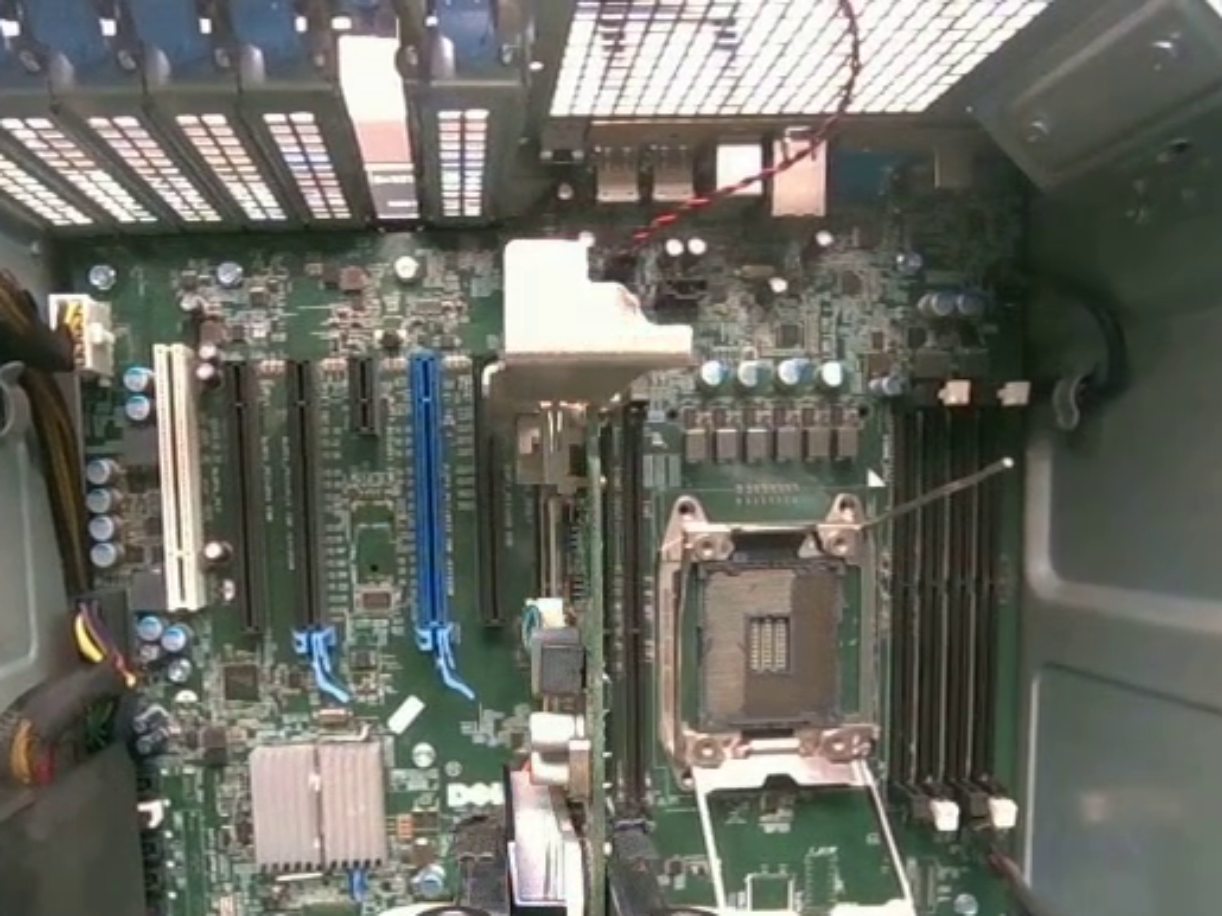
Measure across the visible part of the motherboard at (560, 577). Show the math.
True span ≈ 30.6 cm
Edge pixels: (127, 588), (1014, 567)
Span in pixels = sqrt((1014 - 127)^2 + (588 - 567)^2) = 887 px
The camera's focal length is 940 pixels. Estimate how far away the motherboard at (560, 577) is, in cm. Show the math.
Depth = focal length * true span / span in pixels = 940 * 30.6 / 887 = 32.4 cm
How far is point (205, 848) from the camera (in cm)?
32.4
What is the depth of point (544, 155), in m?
0.285
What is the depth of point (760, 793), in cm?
33.1
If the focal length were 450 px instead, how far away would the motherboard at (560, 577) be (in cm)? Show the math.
Depth = focal length * true span / span in pixels = 450 * 30.6 / 887 = 15.5 cm
